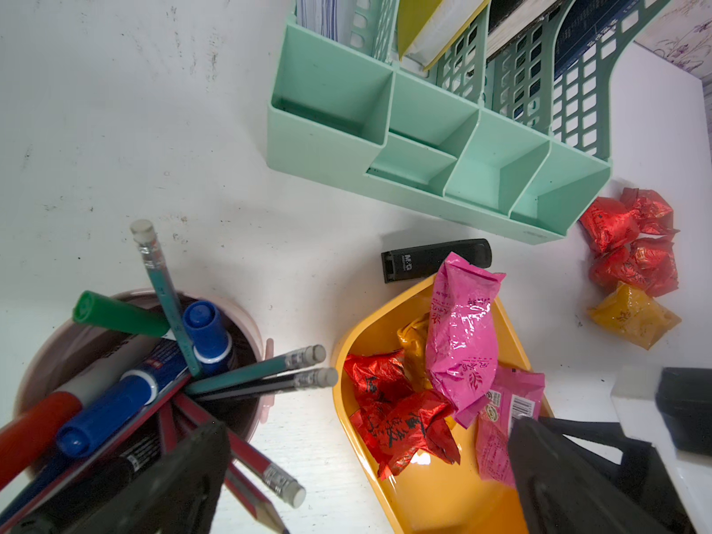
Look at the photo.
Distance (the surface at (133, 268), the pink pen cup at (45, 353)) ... 125mm
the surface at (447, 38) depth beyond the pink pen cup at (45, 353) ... 156mm
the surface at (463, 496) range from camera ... 296mm
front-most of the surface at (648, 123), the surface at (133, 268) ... The surface at (133, 268)
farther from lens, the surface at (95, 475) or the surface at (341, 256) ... The surface at (341, 256)
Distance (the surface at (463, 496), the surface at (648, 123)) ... 604mm
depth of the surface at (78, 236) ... 238mm
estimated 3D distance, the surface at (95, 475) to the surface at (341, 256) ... 209mm
